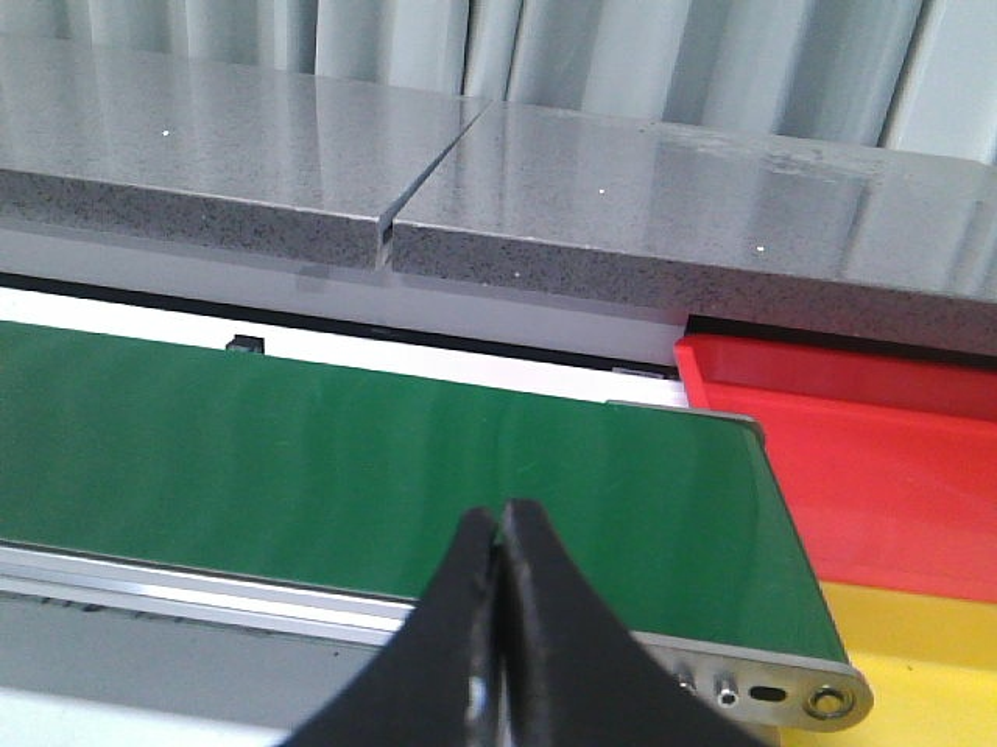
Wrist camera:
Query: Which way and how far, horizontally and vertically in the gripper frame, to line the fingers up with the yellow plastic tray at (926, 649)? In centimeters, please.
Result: The gripper should go 18.6 centimeters to the right and 17.0 centimeters down.
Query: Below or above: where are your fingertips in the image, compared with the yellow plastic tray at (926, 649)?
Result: In the image, the fingertips are above the yellow plastic tray at (926, 649).
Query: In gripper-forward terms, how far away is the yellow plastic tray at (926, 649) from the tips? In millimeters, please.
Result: That'd be 177 millimeters.
